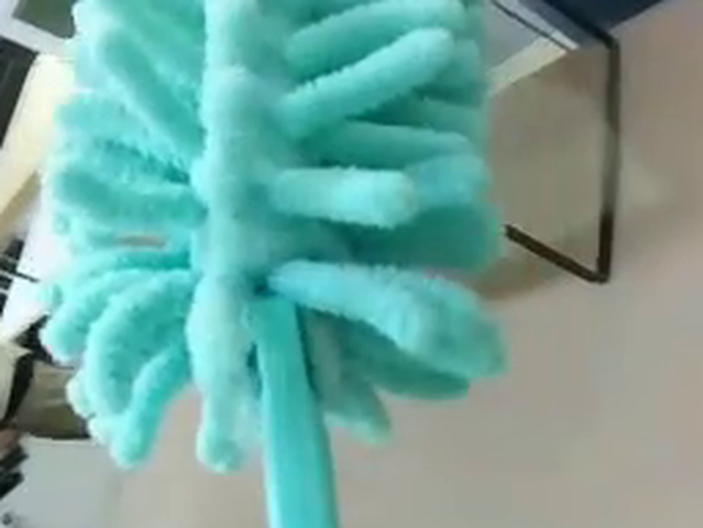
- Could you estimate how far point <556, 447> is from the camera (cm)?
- 63.1 centimetres
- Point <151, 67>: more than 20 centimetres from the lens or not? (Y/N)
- N
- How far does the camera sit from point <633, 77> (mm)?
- 701 millimetres
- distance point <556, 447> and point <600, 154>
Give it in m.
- 0.217 metres
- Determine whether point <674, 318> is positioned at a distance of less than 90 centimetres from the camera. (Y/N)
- Y
